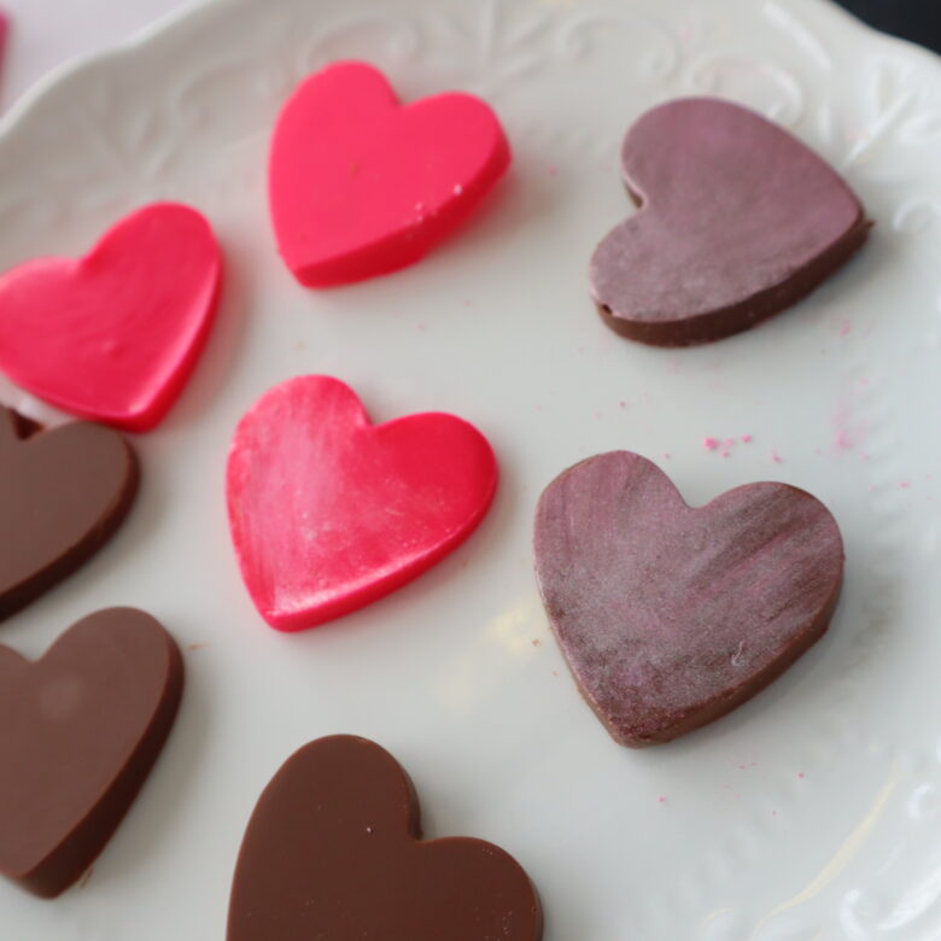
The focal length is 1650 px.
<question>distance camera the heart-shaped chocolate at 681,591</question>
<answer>The heart-shaped chocolate at 681,591 sits about 199mm away.</answer>
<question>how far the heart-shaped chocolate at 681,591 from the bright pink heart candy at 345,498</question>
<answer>About 46mm, straight-line.</answer>
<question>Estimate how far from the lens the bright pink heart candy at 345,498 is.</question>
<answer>Close to 216mm.</answer>
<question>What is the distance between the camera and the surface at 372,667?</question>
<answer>Approximately 211mm.</answer>
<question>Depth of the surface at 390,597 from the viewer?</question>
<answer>About 215mm.</answer>
